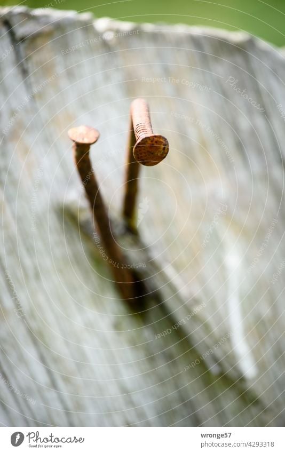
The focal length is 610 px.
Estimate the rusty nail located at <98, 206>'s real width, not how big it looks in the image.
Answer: around 4 millimetres
